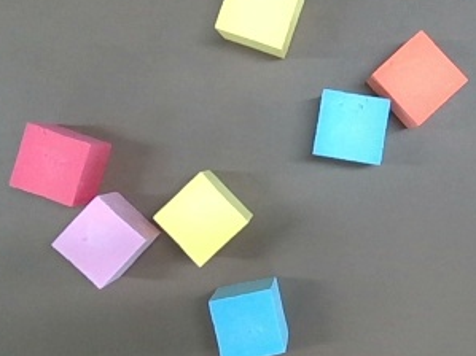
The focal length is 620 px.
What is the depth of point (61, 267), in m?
0.61
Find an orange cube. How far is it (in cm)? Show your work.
Location: (417, 78)
Endpoints: (391, 104), (444, 54)
Apparent span = √((444 − 391)² + (104 − 54)²) = 73 px
Physical span ≈ 6.4 cm
Depth = focal length × physical span ÷ apparent span = 620 × 6.4 ÷ 73 = 54.4 cm
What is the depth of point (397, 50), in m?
0.60
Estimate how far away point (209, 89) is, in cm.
60.3
